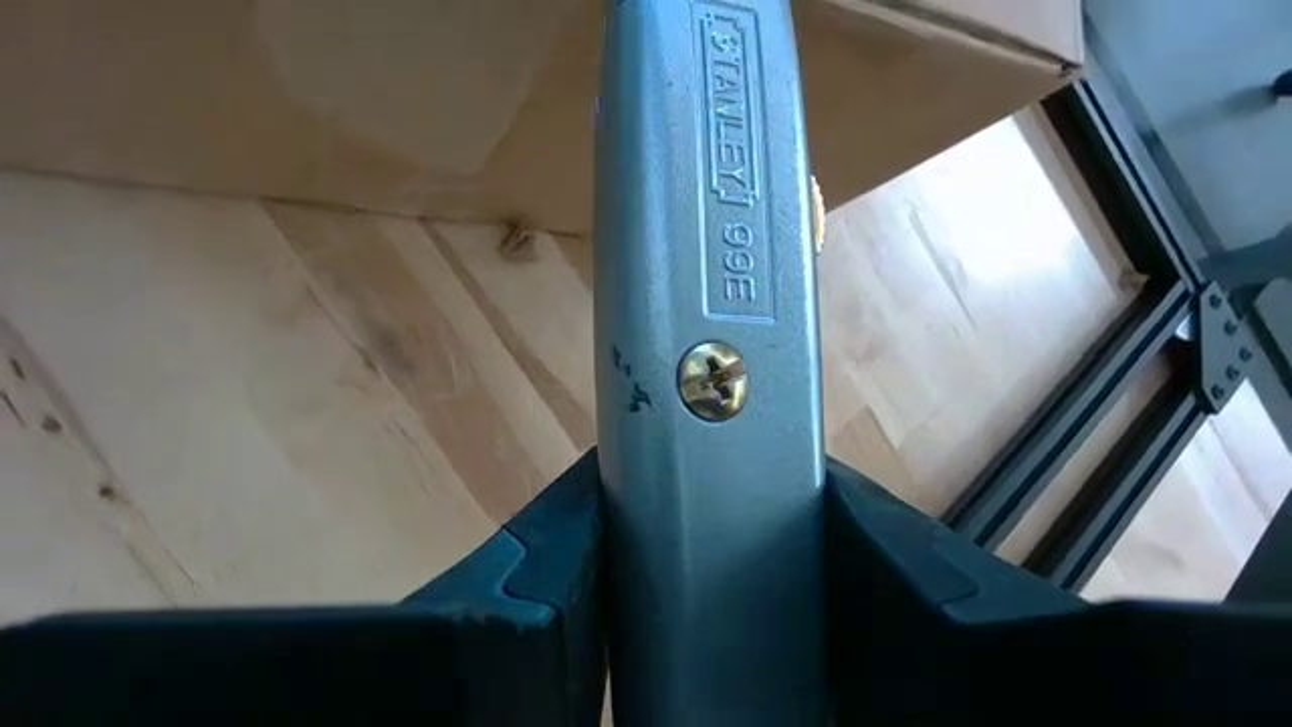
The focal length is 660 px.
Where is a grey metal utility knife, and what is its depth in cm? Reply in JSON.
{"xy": [711, 241], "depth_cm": 8.5}
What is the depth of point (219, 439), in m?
0.223
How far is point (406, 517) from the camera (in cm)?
24.2
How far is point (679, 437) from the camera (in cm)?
8.1
